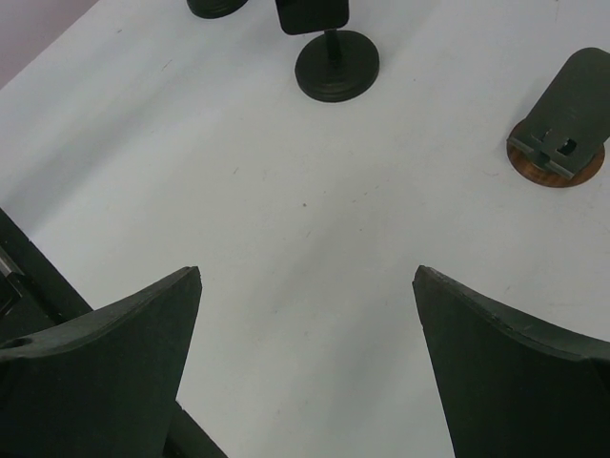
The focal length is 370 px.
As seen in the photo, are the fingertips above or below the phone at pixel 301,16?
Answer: Below.
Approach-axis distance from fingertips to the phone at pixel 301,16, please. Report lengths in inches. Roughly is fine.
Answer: 13
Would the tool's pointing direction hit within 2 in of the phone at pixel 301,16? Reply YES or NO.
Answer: YES.
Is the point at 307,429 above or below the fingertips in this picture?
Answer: Below.
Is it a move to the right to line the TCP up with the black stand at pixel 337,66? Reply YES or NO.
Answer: YES.
